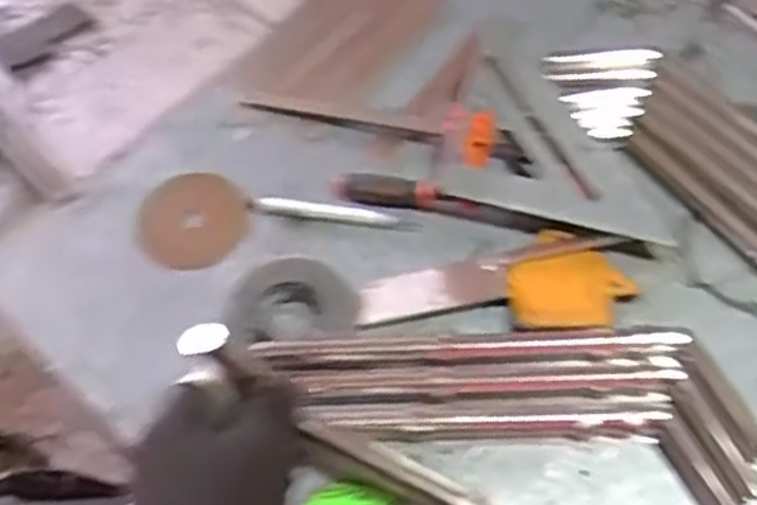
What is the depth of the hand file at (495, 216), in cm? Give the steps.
Edge pixels: (336, 181), (654, 242)
Real size ≈ 24.9 cm
Size in pixels = √((654 − 336)² + (242 − 181)²) = 324 px
Focal length ≈ 900 px
Depth = focal length × real size ÷ size in pixels = 900 × 24.9 ÷ 324 = 69.2 cm
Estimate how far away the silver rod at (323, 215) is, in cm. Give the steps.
Edge pixels: (250, 205), (416, 224)
Real size ≈ 12.9 cm
Size in pixels = √((416 − 250)² + (224 − 205)²) = 167 px
Depth = focal length × real size ÷ size in pixels = 900 × 12.9 ÷ 167 = 69.5 cm
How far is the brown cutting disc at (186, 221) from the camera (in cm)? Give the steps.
Edge pixels: (135, 221), (250, 221)
Real size ≈ 8.7 cm
Size in pixels = 250 − 135 = 115 px
Depth = focal length × real size ÷ size in pixels = 900 × 8.7 ÷ 115 = 68.1 cm
